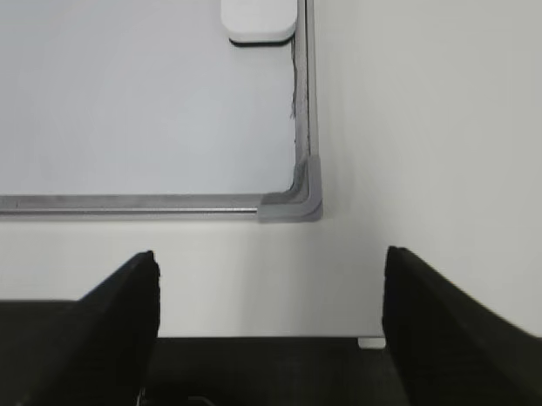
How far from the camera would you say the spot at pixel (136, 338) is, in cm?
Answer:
10.3 centimetres
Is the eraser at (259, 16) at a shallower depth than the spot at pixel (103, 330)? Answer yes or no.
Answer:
No
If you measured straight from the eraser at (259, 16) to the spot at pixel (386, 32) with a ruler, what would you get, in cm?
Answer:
10.8 centimetres
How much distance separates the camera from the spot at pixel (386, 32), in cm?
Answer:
35.6 centimetres
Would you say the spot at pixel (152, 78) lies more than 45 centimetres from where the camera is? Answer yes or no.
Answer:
No
